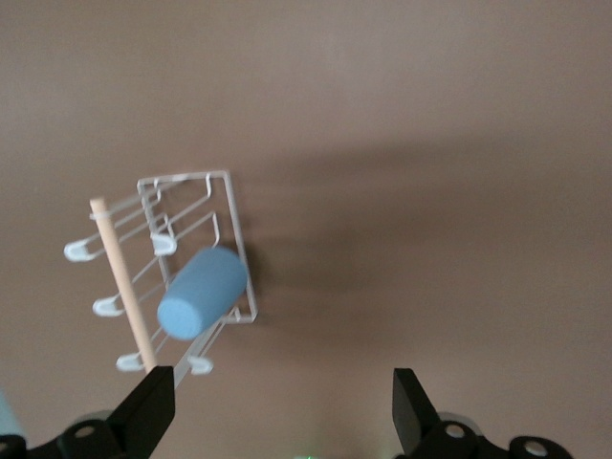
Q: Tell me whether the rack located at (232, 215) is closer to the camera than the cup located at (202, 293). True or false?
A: false
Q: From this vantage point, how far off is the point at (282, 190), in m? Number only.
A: 0.481
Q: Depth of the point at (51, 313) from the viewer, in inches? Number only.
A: 24.9
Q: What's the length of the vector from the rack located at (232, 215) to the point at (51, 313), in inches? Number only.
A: 15.7
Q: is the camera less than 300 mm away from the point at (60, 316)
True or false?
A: false
